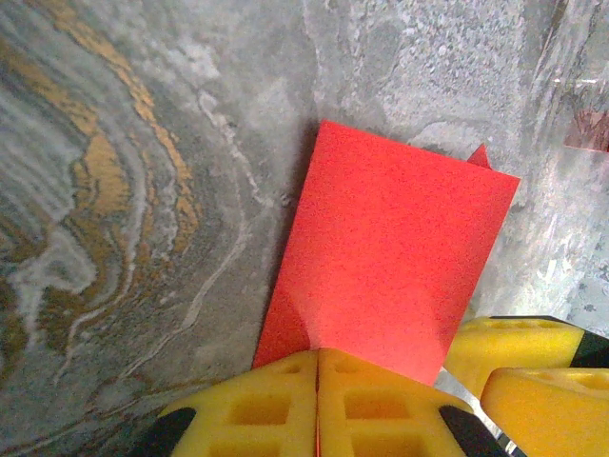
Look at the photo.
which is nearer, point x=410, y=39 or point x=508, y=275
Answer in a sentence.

Weighing point x=410, y=39 against point x=508, y=275 for camera distance, the nearer is point x=410, y=39.

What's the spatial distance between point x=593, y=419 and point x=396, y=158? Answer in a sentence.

In the real scene, point x=593, y=419 and point x=396, y=158 are separated by 93 millimeters, point to point.

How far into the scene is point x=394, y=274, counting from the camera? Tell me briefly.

From the lens, point x=394, y=274 is about 99 millimeters away.

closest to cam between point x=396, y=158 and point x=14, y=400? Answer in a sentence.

When point x=396, y=158 and point x=14, y=400 are compared by distance to the camera, the closer is point x=14, y=400.

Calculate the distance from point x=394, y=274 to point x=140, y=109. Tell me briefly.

Point x=394, y=274 and point x=140, y=109 sit about 74 millimeters from each other.

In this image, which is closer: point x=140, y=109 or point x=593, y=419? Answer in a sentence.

In the comparison between point x=140, y=109 and point x=593, y=419, the closer to the camera is point x=140, y=109.

